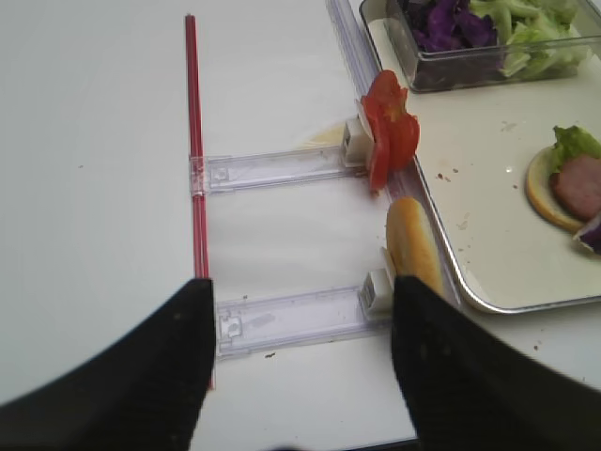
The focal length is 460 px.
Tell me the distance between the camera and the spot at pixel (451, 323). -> 91 mm
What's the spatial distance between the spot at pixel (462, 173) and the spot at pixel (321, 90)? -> 146 mm
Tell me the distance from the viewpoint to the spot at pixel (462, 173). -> 374 mm
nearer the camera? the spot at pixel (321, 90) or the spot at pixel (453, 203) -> the spot at pixel (453, 203)
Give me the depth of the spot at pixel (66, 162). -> 375 mm
